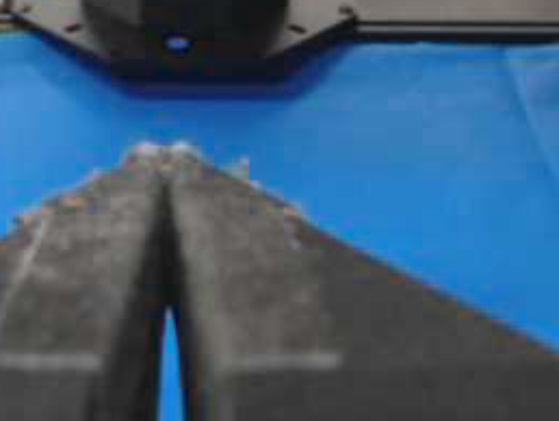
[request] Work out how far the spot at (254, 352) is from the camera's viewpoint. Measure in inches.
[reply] 3.4
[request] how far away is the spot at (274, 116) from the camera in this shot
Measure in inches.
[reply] 29.6
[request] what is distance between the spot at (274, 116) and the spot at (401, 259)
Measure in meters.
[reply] 0.137
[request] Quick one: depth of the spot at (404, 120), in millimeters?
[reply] 754
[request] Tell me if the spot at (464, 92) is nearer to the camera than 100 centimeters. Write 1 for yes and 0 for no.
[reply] 1
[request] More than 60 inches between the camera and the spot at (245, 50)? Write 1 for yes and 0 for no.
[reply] 0
